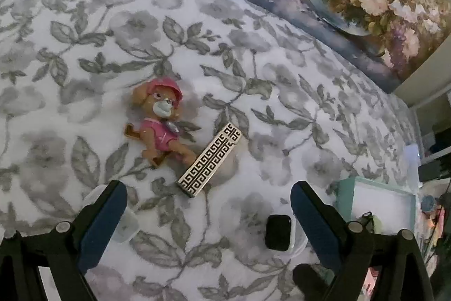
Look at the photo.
Exceeds 0.0098 metres in width: the patterned silver bar at pixel column 207, row 163? True or false?
true

How far is the patterned silver bar at pixel column 207, row 163 from where the picture was taken in m?
0.186 metres

